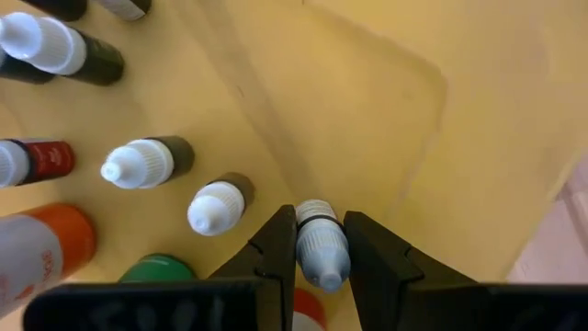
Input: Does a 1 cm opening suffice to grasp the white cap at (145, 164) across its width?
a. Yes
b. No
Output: b
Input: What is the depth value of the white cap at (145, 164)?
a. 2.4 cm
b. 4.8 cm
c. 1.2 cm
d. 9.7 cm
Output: d
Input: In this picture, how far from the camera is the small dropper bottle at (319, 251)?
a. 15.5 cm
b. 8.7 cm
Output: b
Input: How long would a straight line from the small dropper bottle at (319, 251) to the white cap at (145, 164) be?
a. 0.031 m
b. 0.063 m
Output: b
